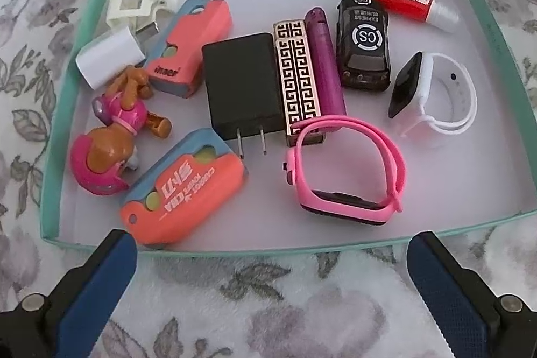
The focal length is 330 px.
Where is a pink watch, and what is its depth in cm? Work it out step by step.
Position in the image: (339, 204)
Endpoints: (336, 217), (356, 118)
Size in the image = √((356 - 336)² + (217 - 118)²) = 101 px
True size ≈ 5.0 cm
Depth = focal length × true size / size in the image = 330 × 5.0 / 101 = 16.3 cm
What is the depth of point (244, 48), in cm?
18.2
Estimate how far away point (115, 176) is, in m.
0.166
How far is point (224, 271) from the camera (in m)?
0.170
